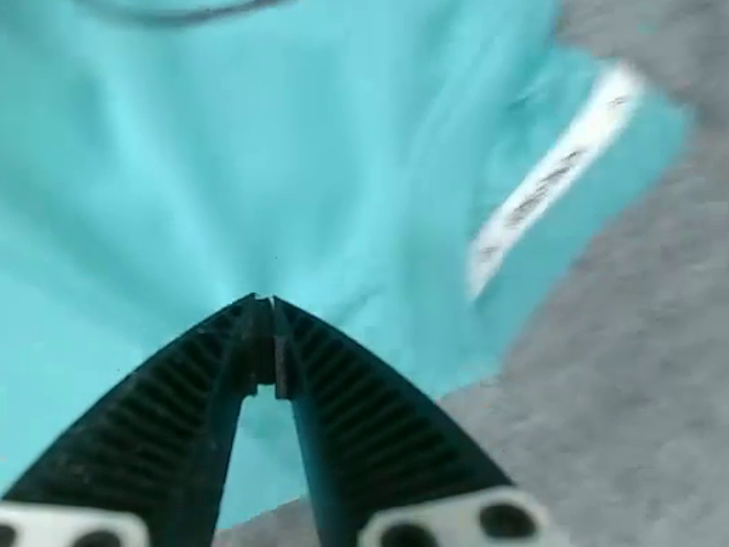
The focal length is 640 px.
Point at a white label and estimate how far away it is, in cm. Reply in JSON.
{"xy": [546, 187], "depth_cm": 19.7}
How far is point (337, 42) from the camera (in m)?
0.177
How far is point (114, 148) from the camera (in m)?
0.179
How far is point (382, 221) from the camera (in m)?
0.193
